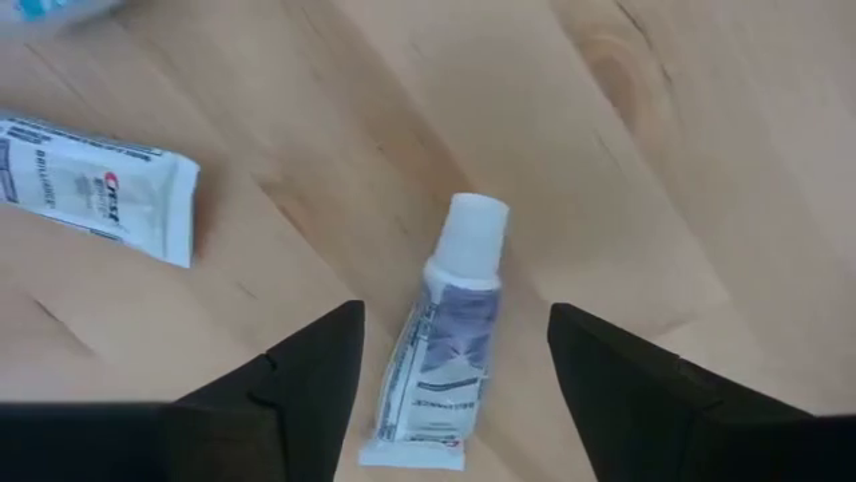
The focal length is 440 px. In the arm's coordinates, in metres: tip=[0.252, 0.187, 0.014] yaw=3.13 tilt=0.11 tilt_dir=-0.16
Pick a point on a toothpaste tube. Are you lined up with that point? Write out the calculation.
Toothpaste tube: at (109, 186)
Going straight down, the gripper lands at: (466, 306)
Offset right in the picture ≈ -0.102 m
Offset up in the picture ≈ 0.028 m
Picture right, in the arm's axes = (cos(yaw), sin(yaw)) = (cos(3.13), sin(3.13)) = (-1.000, 0.012)
Picture up, in the arm's axes = (-sin(yaw), cos(yaw)) = (-0.012, -1.000)
Move = offset right * picture right + offset up * picture up = -0.102 * (-1.000, 0.012) + 0.028 * (-0.012, -1.000) = (0.102, -0.029) m
Goal = tip + move = (0.252, 0.187) + (0.102, -0.029) = (0.354, 0.158) m
Length of the move = sqrt(0.102^2 + (-0.029)^2) = 0.106 m
Lined up (within 0.02 m)? 0.106 >= 0.02, so no
